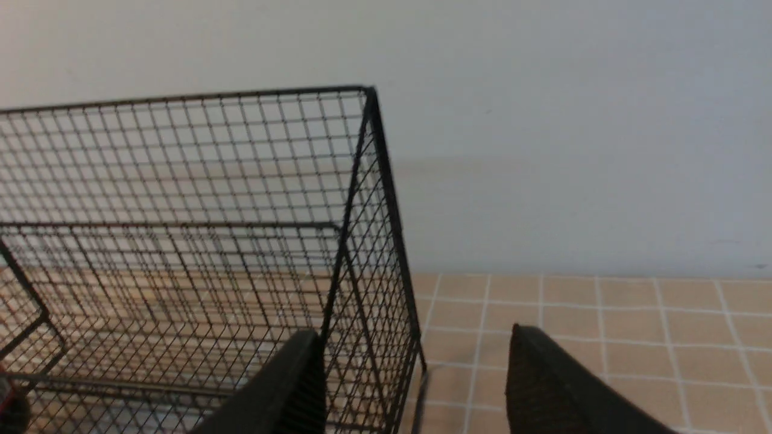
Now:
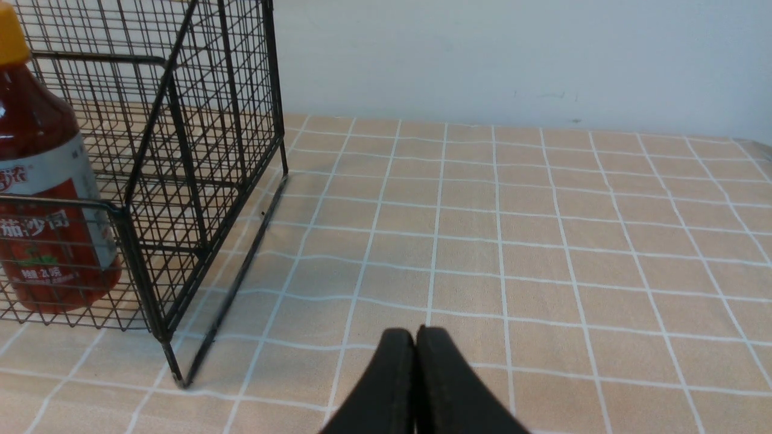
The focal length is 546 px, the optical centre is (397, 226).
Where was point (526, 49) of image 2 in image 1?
[693, 196]
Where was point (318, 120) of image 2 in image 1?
[450, 281]
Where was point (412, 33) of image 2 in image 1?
[551, 188]
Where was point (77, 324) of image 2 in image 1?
out of view
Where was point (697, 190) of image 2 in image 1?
out of view
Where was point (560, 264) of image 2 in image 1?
out of view
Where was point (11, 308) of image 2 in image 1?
out of view
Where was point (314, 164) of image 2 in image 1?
[453, 351]
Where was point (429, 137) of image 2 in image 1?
[580, 302]
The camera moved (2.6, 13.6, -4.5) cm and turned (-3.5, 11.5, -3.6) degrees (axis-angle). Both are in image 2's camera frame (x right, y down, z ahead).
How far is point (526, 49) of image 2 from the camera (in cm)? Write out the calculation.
Same point in image 1: (693, 196)
Lens distortion: small
With the camera's turn undone = (693, 196) rotated by (3.5, -11.5, 3.6) degrees = (567, 180)
Shift in y = 180 - 49 = 131 px
Pixels from centre = 180 - 226 = -46 px
Depth = (focal length * move down - pixels from centre * move ahead) / shift = (546 * 13.6 - (-46) * (-4.5)) / 131 = (7425.6 - 207) / 131 = 7218.6 / 131 = 55.1 cm
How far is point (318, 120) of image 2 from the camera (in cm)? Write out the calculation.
Same point in image 1: (450, 281)
Lens distortion: small
With the camera's turn undone = (450, 281) rotated by (3.5, -11.5, 3.6) degrees = (338, 247)
Shift in y = 247 - 120 = 127 px
Pixels from centre = 247 - 226 = 21 px
Depth = (focal length * move down - pixels from centre * move ahead) / shift = (546 * 13.6 - 21 * (-4.5)) / 127 = (7425.6 - (-94.5)) / 127 = 7520.1 / 127 = 59.2 cm
